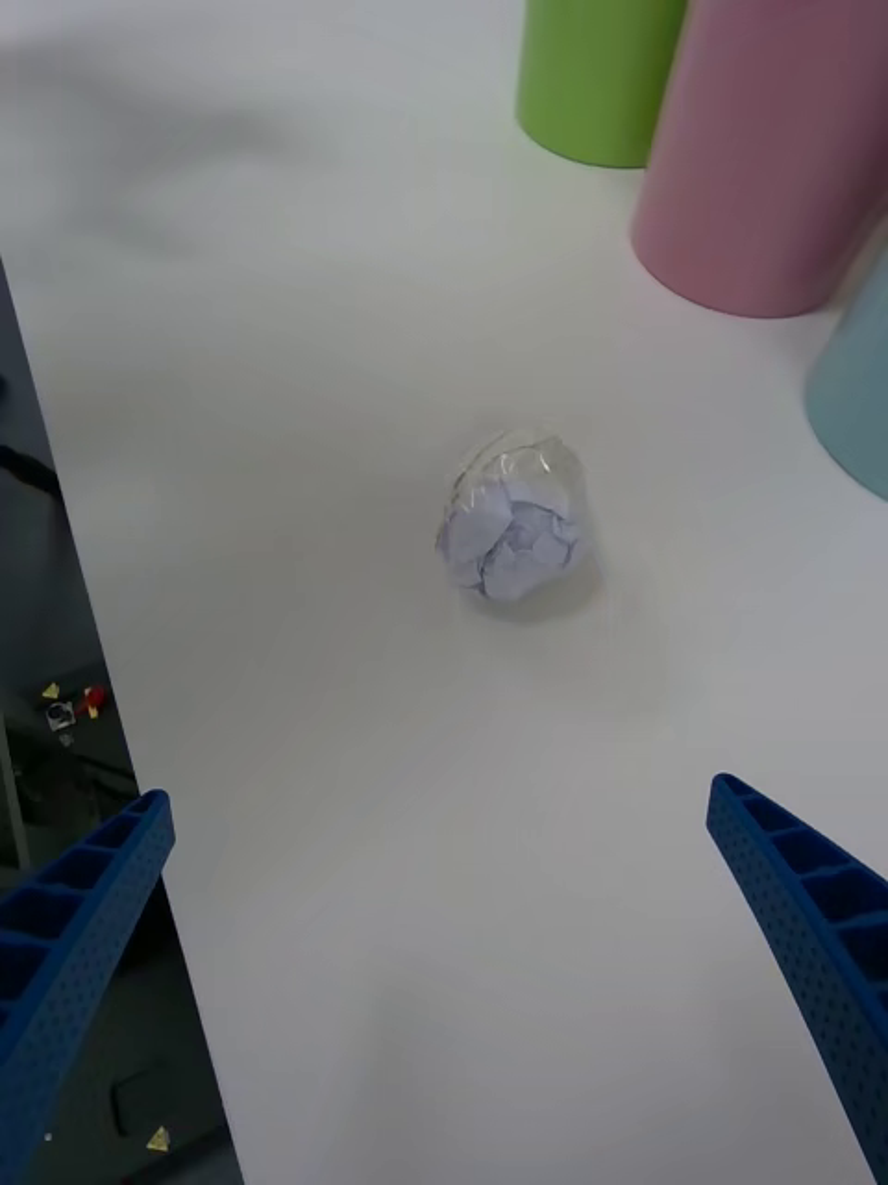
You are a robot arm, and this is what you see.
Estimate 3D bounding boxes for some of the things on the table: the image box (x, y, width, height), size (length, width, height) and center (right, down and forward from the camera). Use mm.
1. crumpled paper ball: [437, 431, 153, 171]; [64, 60, 72]; [29, -27, 335] mm

